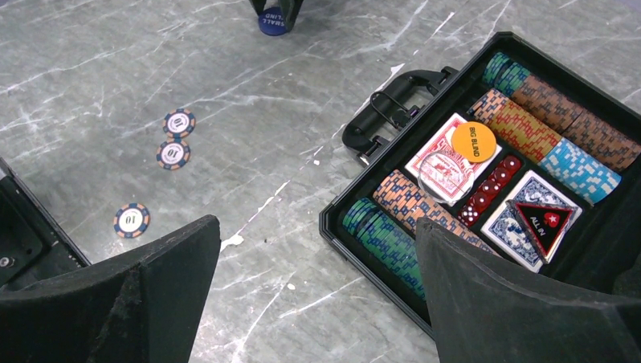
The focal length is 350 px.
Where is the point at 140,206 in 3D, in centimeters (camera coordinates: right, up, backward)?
(-20.8, -2.9, -40.5)

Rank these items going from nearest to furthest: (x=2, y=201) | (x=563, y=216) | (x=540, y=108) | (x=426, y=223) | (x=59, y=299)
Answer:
1. (x=59, y=299)
2. (x=426, y=223)
3. (x=563, y=216)
4. (x=540, y=108)
5. (x=2, y=201)

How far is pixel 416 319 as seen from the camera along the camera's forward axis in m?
0.307

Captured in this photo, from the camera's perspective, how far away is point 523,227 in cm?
34.6

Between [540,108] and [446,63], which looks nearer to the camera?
[540,108]

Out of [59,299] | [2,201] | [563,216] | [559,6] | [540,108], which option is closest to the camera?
[59,299]

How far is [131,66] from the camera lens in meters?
0.471

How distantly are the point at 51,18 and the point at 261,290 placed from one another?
0.494 metres

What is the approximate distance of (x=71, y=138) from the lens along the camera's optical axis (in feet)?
1.449

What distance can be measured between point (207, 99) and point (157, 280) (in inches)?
15.23

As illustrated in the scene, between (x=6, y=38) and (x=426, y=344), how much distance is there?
0.676m

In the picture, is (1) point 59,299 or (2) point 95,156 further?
(2) point 95,156

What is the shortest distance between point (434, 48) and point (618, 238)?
0.297m

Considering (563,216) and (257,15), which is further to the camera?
(257,15)

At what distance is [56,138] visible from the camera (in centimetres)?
44.3

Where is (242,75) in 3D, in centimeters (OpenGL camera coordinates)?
(-10.2, 13.9, -45.7)

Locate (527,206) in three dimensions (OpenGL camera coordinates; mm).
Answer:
(212, -26, -350)

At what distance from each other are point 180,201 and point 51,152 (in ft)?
0.603

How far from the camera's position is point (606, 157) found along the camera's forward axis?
35.6 cm

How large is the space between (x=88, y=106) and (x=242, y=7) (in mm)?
244

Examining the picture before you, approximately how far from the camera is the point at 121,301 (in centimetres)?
8.1

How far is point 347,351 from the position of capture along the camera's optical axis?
0.348 metres

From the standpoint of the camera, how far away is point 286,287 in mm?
370
